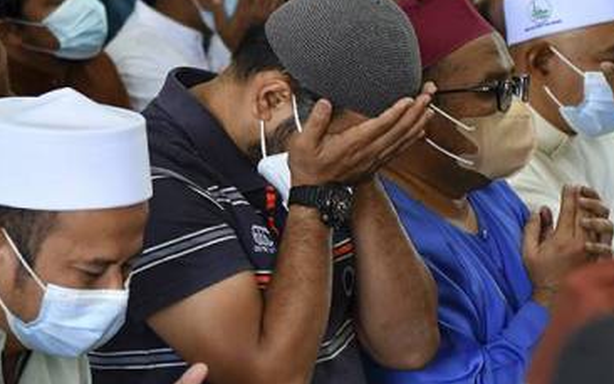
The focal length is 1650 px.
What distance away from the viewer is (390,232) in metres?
2.70

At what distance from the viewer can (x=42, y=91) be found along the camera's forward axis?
4.19 meters

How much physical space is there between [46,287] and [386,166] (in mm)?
875

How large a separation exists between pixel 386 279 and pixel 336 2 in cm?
46

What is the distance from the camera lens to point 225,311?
8.28 ft

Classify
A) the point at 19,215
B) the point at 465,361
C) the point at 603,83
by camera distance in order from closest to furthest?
the point at 19,215 → the point at 465,361 → the point at 603,83

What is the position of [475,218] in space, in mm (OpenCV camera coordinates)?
(323, 52, 3164)

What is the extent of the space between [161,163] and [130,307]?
0.26 meters

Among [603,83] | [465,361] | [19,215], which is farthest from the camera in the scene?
[603,83]

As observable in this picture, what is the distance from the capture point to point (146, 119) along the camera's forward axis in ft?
9.21

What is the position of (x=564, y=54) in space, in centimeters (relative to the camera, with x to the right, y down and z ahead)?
(57, -31, 365)

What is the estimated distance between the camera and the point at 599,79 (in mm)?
3582

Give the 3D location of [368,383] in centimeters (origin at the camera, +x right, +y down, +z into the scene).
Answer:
(11, 33, 290)

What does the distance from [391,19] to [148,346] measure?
0.66 m

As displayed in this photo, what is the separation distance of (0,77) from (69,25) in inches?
31.9

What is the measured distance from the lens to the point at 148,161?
2.48m

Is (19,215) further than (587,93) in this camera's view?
No

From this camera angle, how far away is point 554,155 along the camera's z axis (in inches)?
144

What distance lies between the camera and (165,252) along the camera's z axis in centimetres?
256

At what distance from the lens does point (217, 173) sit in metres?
2.72

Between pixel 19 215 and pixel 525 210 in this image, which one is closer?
pixel 19 215

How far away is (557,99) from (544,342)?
231cm
